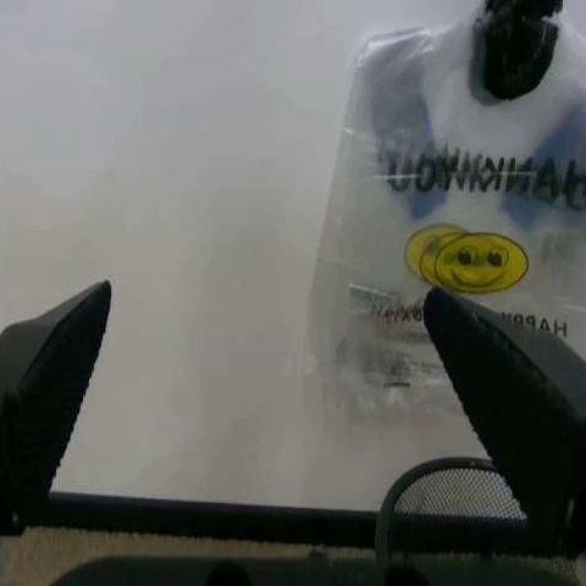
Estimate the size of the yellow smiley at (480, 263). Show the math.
Actual span ≈ 11.6 cm
Edges: (435, 263), (528, 263)
Span in the image = 528 - 435 = 93 px
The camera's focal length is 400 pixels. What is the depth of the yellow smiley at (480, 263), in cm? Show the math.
Distance from the camera = focal length · actual span / span in the image = 400 · 11.6 / 93 = 49.9 cm
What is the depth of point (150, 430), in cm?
58.2
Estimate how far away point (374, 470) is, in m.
0.59
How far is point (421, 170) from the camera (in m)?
0.47
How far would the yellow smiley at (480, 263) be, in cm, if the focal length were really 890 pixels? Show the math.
Distance from the camera = focal length · actual span / span in the image = 890 · 11.6 / 93 = 111.0 cm
